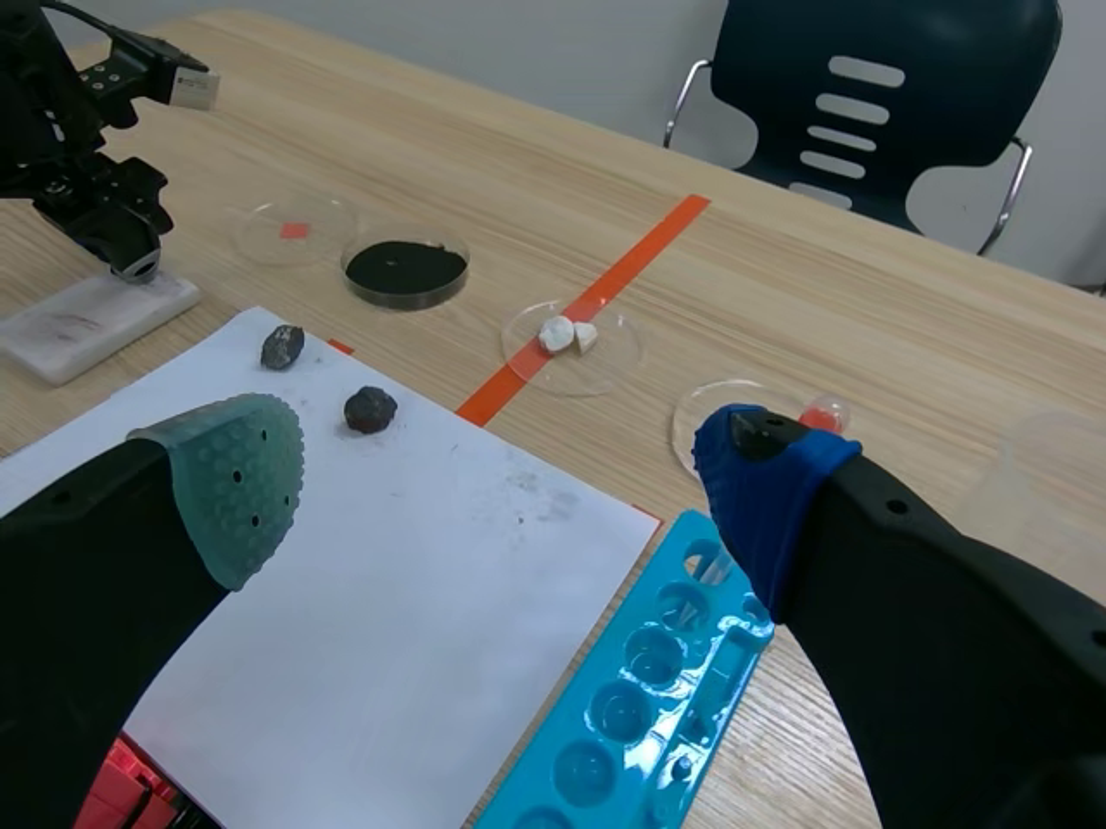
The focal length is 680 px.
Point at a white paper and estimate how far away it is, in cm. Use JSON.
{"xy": [358, 689], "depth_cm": 28.0}
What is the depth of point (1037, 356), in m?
0.46
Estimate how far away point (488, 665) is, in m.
0.29
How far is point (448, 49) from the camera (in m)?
1.25
